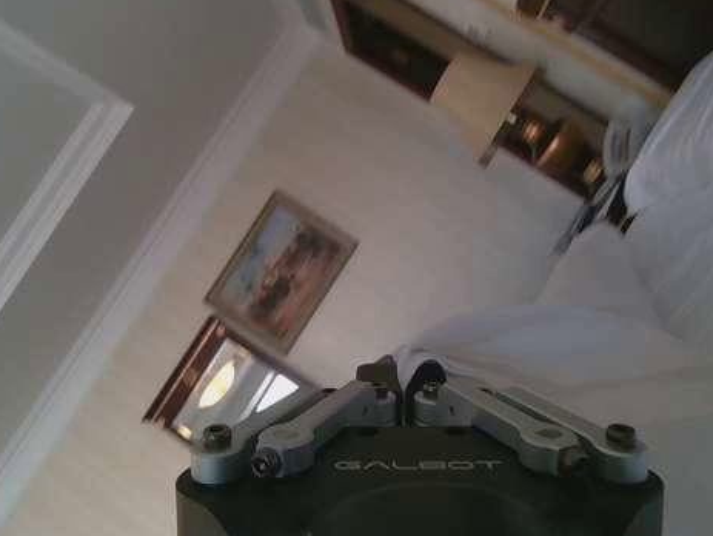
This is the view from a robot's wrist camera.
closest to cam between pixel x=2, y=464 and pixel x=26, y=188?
Pixel x=26, y=188 is closest.
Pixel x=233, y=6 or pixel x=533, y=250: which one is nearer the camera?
It looks like pixel x=233, y=6 is nearer.
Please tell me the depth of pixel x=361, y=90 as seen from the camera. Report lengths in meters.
I'd estimate 3.51 m.
